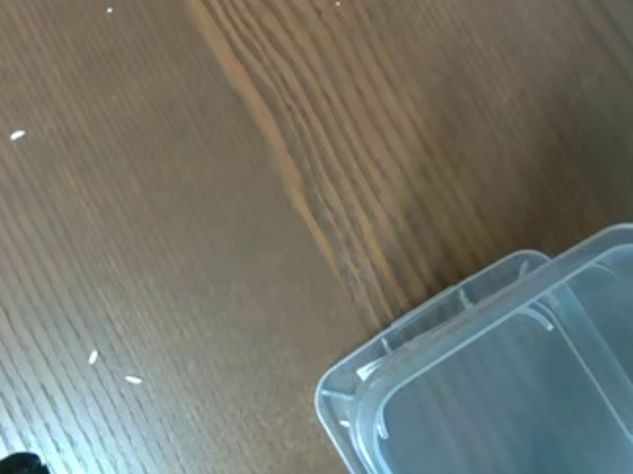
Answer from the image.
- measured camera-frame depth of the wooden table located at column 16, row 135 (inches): 12.3
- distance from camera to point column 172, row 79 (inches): 12.8
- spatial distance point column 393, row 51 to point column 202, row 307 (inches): 6.6
